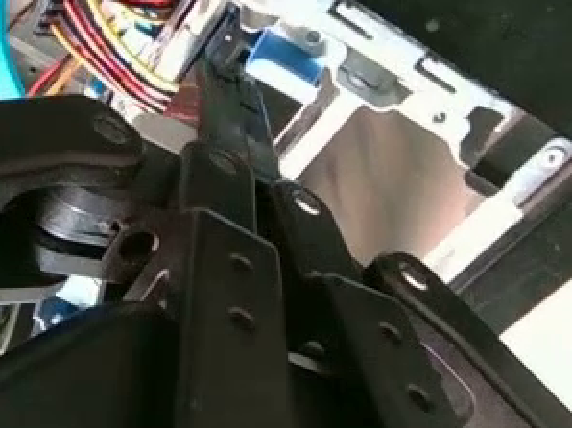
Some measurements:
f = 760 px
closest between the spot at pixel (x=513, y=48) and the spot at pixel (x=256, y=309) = spot at pixel (x=256, y=309)
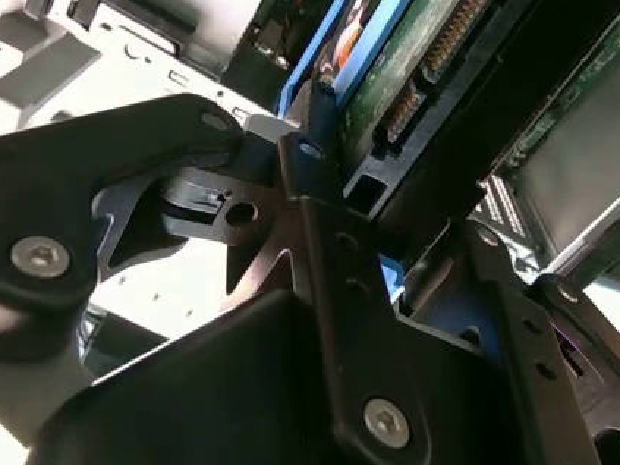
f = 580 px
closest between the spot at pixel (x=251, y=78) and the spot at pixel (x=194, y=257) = spot at pixel (x=251, y=78)
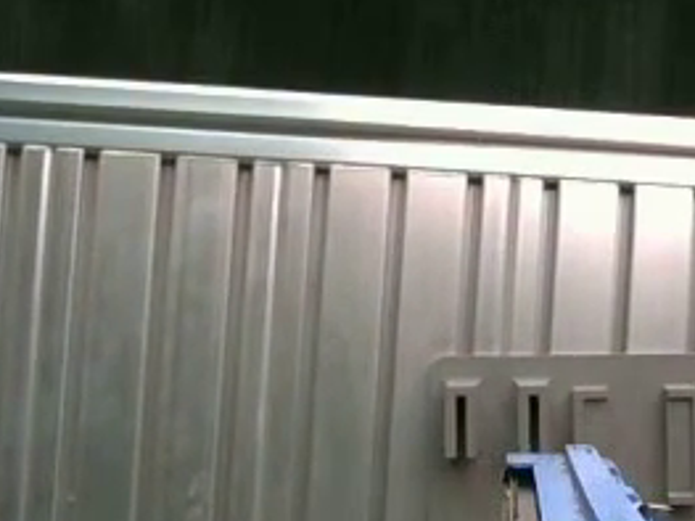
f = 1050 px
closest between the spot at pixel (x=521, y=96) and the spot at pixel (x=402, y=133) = spot at pixel (x=402, y=133)
